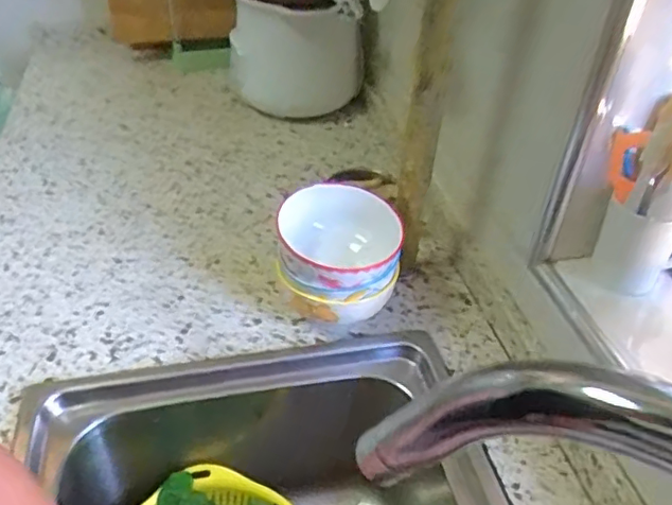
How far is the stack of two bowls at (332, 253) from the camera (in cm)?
64.2
